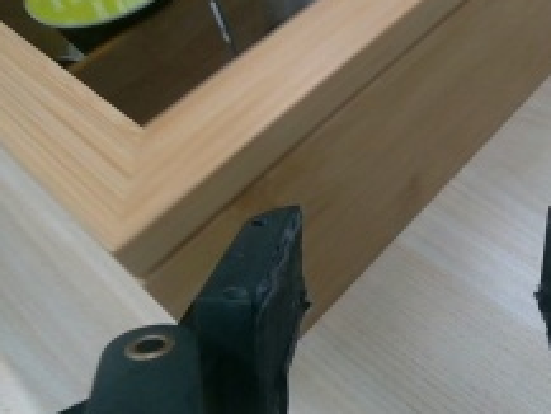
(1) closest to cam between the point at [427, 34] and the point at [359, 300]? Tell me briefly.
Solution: The point at [427, 34], I think.
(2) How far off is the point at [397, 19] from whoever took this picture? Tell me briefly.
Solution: Close to 13.6 cm.
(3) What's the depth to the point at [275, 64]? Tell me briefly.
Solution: Maybe 13.6 cm.
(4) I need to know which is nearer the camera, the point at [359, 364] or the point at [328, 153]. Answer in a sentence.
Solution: The closer one is the point at [328, 153].
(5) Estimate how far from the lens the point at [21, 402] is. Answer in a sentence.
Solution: The camera is 20.1 cm from the point at [21, 402].
